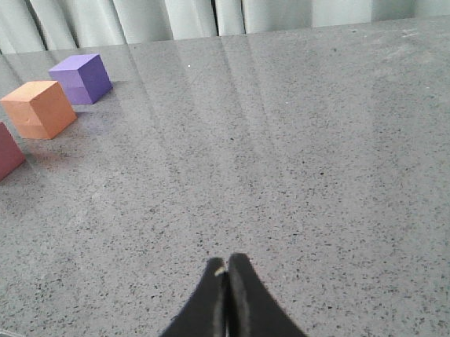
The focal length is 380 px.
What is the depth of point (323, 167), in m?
0.368
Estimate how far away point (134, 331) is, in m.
0.271
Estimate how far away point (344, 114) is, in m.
0.434
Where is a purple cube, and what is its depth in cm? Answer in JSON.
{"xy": [81, 74], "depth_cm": 60.9}
